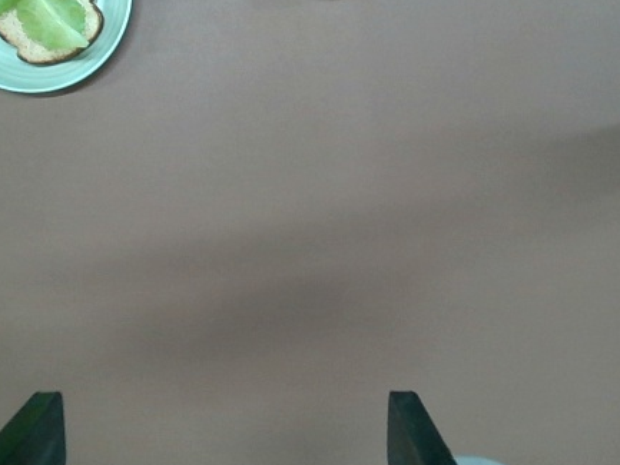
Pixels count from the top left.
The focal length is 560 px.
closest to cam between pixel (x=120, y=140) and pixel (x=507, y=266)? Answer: Pixel (x=120, y=140)
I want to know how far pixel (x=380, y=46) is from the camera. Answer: Approximately 22.6 inches
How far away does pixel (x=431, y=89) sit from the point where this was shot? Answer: Approximately 23.3 inches
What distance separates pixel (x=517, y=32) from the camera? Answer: Approximately 23.3 inches
